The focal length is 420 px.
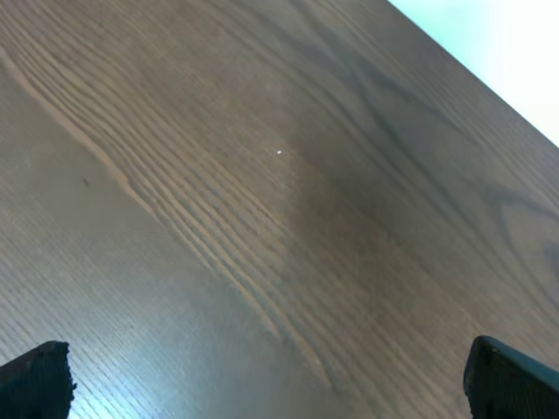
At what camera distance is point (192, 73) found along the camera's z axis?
41.9cm

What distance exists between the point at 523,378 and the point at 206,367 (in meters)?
0.316

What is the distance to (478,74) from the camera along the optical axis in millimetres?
459

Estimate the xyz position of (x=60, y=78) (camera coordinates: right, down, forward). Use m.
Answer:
(-0.216, -0.129, 0.397)

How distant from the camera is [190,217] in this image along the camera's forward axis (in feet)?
1.257

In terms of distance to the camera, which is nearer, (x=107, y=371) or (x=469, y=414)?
(x=107, y=371)

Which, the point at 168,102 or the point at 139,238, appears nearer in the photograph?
the point at 139,238

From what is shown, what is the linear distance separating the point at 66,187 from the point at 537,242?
1.526ft

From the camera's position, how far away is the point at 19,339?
1.102 feet

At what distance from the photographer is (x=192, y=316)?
36.2 cm

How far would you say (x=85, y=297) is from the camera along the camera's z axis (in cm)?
35.2

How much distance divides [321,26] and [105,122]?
9.89 inches

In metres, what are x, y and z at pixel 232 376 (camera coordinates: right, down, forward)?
(-0.041, 0.145, 0.355)

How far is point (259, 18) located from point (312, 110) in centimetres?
11.9

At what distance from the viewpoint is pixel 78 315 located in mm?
348

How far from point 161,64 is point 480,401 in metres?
0.411

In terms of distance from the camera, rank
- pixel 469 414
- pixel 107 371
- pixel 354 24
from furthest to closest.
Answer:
pixel 354 24, pixel 469 414, pixel 107 371

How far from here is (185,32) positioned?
0.429 metres

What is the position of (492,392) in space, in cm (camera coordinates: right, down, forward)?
(4.4, 3.8, 8.6)

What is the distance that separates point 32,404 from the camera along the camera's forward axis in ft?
0.254

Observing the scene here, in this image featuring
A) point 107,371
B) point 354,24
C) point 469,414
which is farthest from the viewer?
point 354,24

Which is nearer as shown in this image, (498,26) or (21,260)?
(21,260)
